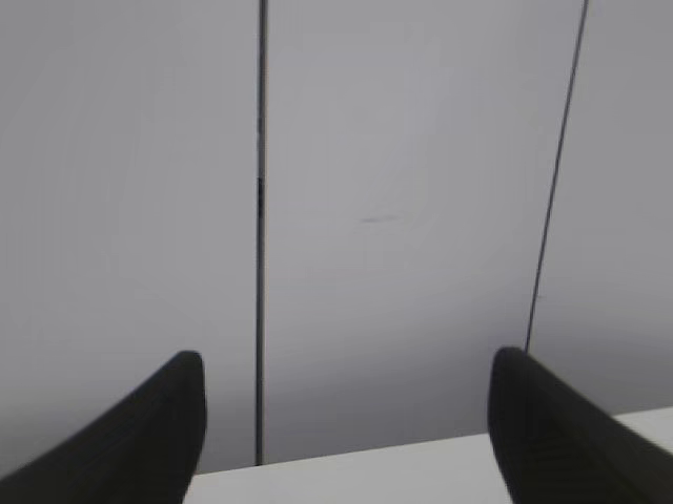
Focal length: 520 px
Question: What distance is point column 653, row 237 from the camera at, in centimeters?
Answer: roughly 65.0cm

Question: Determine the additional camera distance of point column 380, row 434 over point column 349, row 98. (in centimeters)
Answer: roughly 14.5cm

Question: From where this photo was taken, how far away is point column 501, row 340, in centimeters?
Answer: roughly 64.6cm

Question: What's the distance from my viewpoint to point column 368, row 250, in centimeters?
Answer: roughly 55.8cm

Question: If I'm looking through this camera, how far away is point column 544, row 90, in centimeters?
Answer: roughly 54.2cm

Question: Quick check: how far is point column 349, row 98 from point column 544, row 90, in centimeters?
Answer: roughly 20.9cm

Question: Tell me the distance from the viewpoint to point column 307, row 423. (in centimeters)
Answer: roughly 61.4cm

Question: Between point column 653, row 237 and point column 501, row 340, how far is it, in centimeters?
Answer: roughly 22.9cm

